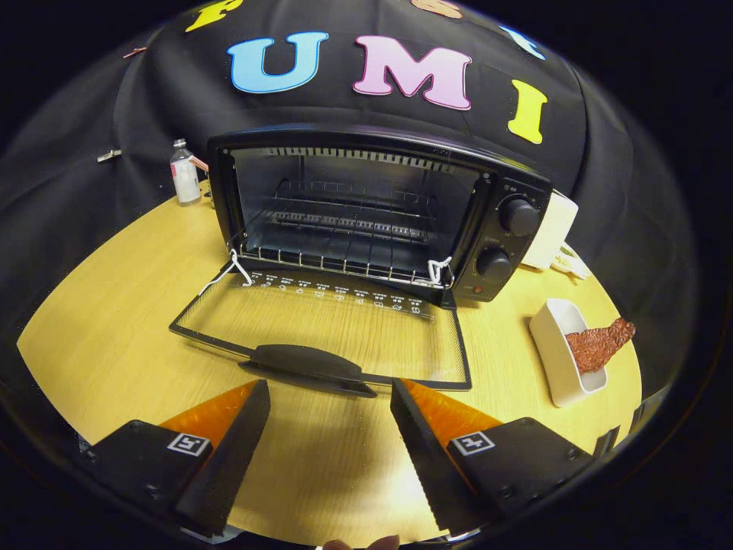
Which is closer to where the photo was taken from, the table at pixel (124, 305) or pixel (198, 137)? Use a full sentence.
Of pixel (198, 137) and the table at pixel (124, 305), the one nearer the lens is the table at pixel (124, 305).
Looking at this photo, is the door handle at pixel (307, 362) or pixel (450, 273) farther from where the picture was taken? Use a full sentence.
As for the door handle at pixel (307, 362) and pixel (450, 273), the farther away is pixel (450, 273).
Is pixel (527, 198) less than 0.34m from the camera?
Yes.
